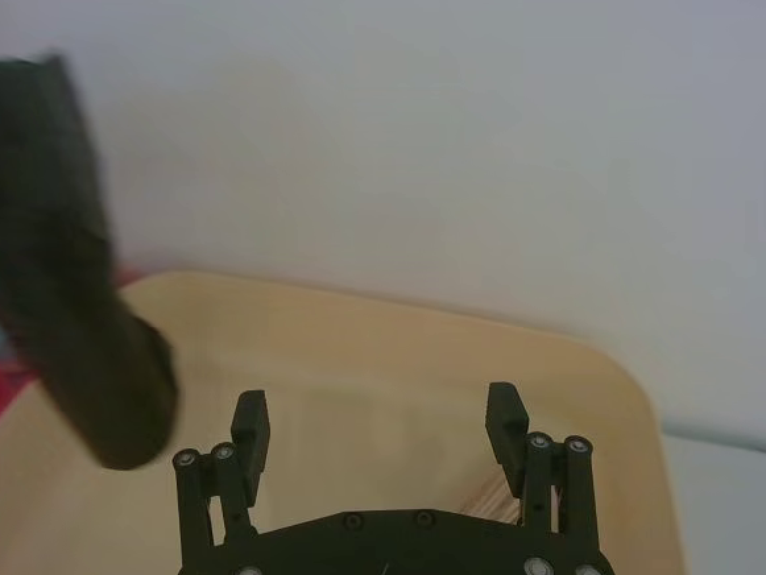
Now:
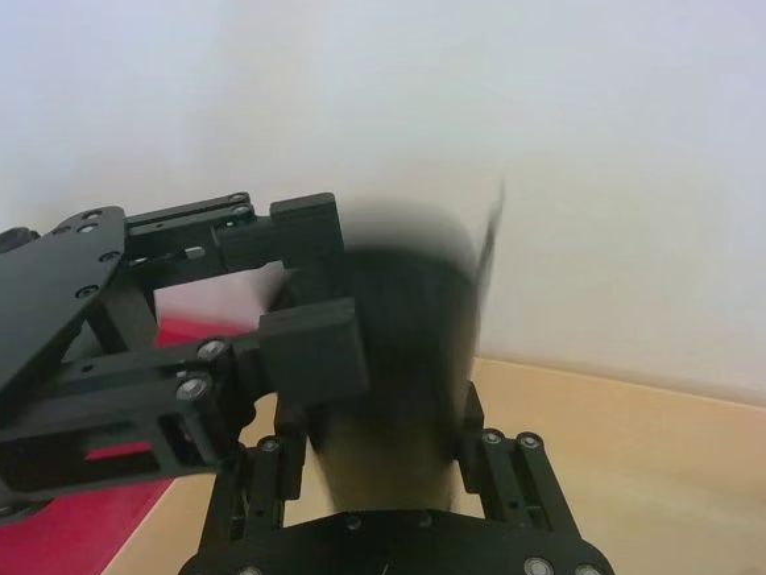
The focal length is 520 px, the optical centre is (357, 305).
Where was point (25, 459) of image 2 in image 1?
moved
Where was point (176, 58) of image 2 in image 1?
out of view
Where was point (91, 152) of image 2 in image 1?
out of view
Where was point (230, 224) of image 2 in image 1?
moved
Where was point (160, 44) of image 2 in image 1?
out of view
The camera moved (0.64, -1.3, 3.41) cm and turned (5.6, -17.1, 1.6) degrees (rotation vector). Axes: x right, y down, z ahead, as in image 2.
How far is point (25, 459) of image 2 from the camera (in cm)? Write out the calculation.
Match in image 1: it moved, so can't triangulate
Depth by eye ≈ 7.8 cm
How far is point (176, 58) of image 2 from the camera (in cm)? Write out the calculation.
Match in image 1: out of view, so can't triangulate
Depth by eye ≈ 29.3 cm
